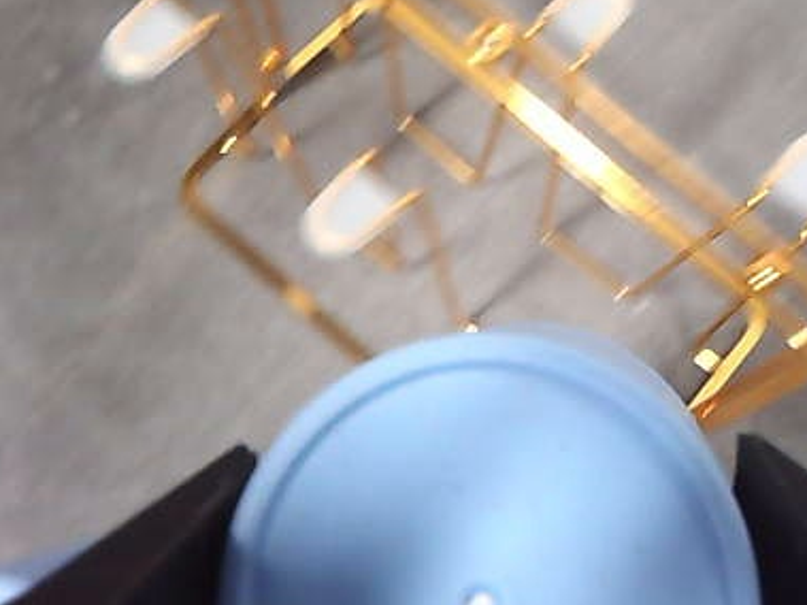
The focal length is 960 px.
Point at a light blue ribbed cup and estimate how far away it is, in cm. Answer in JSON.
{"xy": [490, 557], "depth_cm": 9.8}
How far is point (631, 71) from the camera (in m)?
0.43
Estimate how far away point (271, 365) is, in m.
0.39
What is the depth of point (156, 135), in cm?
42.0
